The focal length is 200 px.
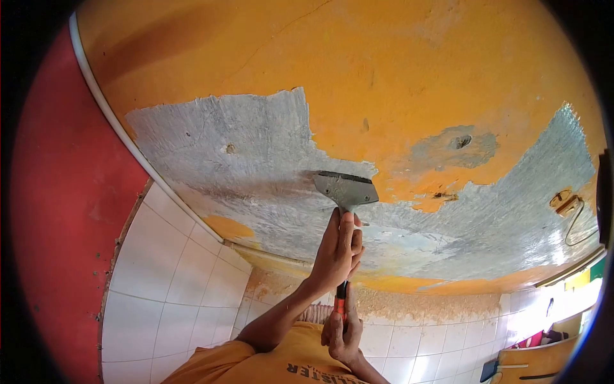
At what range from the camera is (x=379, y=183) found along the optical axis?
297mm

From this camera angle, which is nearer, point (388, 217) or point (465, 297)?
point (388, 217)

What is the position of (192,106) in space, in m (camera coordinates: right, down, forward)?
(-0.179, -0.140, 0.233)

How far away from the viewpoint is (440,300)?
1.342 m

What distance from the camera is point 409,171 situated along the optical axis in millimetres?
256

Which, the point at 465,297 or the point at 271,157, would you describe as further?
the point at 465,297

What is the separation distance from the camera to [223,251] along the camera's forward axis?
1.026m

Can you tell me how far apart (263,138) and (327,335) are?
1.178 feet

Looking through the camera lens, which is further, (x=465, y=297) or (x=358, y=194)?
(x=465, y=297)

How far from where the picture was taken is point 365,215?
1.309 ft

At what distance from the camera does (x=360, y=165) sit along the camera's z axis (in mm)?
274

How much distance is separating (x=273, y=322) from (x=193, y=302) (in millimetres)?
747

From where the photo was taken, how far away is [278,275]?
1.524 meters

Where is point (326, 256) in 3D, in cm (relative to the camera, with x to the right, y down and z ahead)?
(2.3, 8.4, 28.3)

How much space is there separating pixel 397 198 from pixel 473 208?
165mm

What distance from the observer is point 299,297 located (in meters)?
0.291

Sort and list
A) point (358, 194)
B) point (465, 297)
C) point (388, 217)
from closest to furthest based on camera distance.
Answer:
point (358, 194), point (388, 217), point (465, 297)

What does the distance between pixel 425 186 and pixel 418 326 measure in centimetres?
166.1

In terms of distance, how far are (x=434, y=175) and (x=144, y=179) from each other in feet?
2.301

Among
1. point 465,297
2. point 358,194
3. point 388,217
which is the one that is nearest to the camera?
point 358,194

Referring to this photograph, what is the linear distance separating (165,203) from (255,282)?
1190 millimetres

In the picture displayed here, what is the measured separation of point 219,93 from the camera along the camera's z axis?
0.688 ft

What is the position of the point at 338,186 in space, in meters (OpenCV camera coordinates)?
(0.042, -0.020, 0.298)
